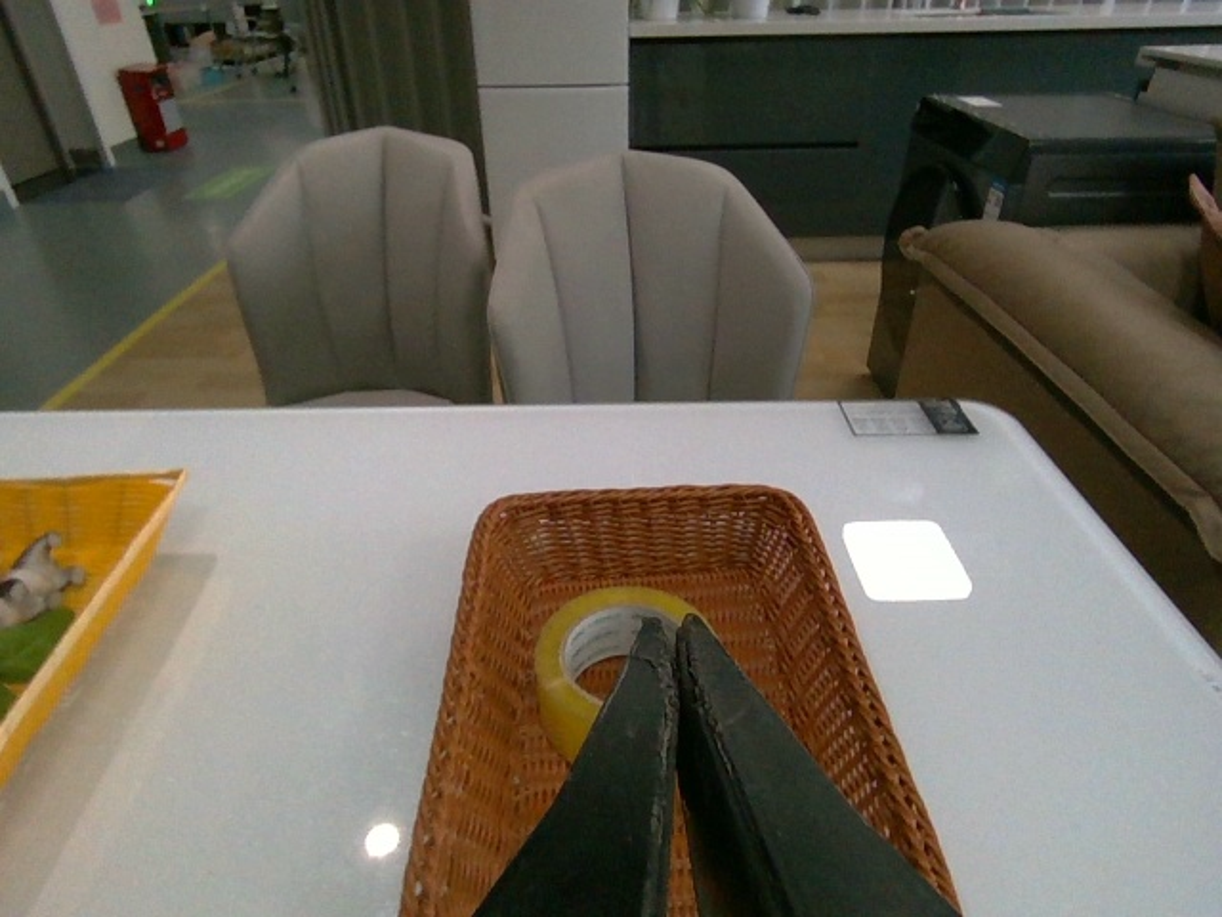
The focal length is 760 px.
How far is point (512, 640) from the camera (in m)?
0.516
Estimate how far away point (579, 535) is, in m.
0.581
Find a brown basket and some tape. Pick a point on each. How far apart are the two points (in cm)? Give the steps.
Brown basket: pixel (736, 549), depth: about 58.7 cm
Tape: pixel (596, 625), depth: about 47.9 cm
Gap across the image: about 11.2 cm
Depth gap = 58.7 - 47.9 = 10.8 cm
Total distance = sqrt(gap across the image^2 + depth gap^2) = sqrt(11.2^2 + 10.8^2) = 15.6 cm
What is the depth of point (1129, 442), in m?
0.956
